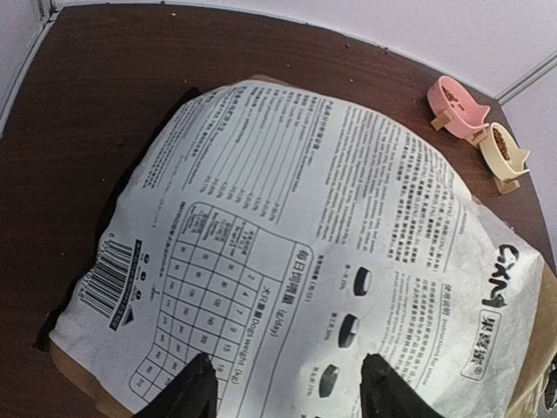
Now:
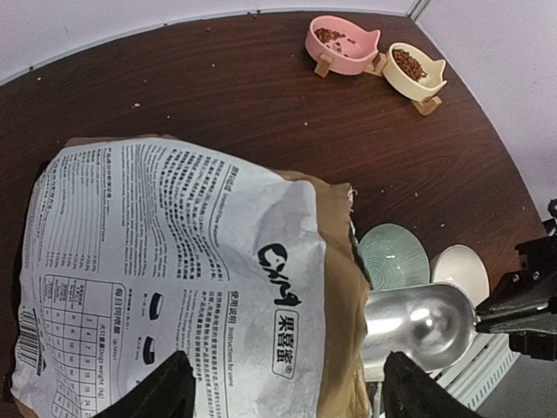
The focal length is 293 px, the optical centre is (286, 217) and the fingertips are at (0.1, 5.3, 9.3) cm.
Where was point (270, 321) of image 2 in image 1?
[475, 319]
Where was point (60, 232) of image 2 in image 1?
[232, 160]
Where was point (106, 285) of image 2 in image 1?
[286, 242]
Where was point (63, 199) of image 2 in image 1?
[242, 128]
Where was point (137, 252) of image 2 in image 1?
[339, 218]
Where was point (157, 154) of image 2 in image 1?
[394, 129]
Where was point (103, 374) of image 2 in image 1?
[247, 352]
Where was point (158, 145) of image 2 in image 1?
[393, 122]
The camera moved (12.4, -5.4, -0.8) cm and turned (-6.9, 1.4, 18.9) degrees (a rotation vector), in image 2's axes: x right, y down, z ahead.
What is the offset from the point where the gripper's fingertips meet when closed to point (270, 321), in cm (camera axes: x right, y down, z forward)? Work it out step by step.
Same point in image 1: (475, 319)
Lens distortion: too large to triangulate
Depth by eye ≈ 15.4 cm
Right of the camera ≈ -0.9 cm
Down from the camera ≈ 5.7 cm
From the fingertips = (right, down, depth) - fingertips = (-0.9, 5.7, 15.4) - (0.1, 5.3, 9.3) = (-1.0, 0.4, 6.1) cm
Between the fingers? no
